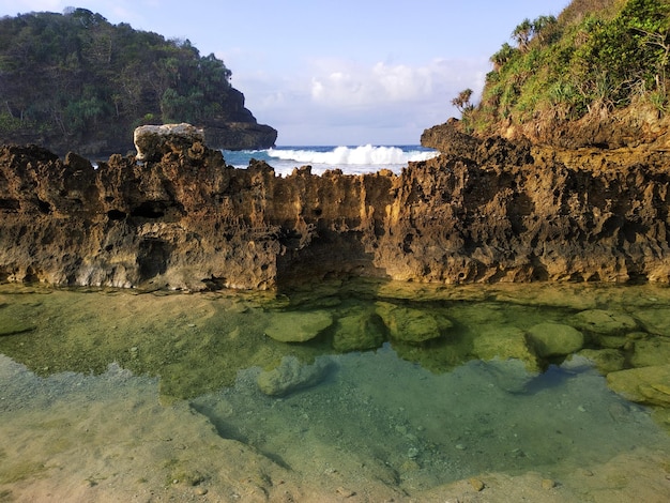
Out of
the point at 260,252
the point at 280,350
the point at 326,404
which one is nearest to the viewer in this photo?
the point at 326,404

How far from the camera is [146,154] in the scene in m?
8.45

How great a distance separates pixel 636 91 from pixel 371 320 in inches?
524

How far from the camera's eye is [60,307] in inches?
256

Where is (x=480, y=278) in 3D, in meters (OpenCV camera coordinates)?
(2.67, 0.50, 7.59)

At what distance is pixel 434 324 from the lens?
19.0ft

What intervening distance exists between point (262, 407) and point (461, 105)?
33.8 meters

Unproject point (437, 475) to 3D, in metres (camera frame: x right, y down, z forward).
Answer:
(0.82, 1.80, 3.31)

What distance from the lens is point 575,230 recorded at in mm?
7805

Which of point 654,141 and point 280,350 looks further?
point 654,141

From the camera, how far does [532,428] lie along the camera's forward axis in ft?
12.7

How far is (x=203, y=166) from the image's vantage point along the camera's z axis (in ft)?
26.2

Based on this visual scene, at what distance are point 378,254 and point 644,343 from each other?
4.29 meters

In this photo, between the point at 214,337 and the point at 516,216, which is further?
the point at 516,216

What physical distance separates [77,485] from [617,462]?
423 centimetres

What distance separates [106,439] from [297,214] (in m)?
5.36

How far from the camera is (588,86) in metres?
15.1

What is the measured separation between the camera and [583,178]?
8102 millimetres

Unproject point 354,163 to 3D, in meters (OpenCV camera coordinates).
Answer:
(1.51, -6.74, 31.47)

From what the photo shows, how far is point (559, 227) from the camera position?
25.5ft

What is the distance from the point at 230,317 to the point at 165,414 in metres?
2.33

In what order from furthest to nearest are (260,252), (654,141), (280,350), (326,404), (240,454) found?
(654,141) → (260,252) → (280,350) → (326,404) → (240,454)

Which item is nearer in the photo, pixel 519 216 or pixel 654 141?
pixel 519 216
